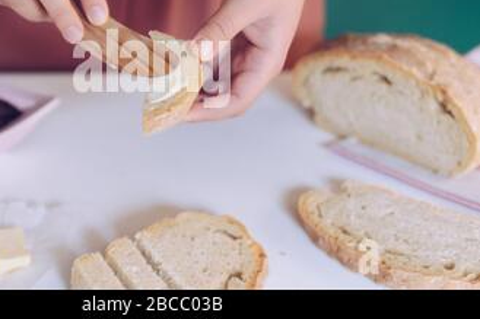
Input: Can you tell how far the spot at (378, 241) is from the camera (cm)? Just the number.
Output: 87.9
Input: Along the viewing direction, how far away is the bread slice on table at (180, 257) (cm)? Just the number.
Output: 85.4
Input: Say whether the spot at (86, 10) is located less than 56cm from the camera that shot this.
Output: No.
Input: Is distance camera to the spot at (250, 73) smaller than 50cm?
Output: No.
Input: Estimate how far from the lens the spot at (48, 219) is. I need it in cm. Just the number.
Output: 88.0
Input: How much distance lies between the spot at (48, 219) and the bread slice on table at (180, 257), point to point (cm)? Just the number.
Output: 10.1
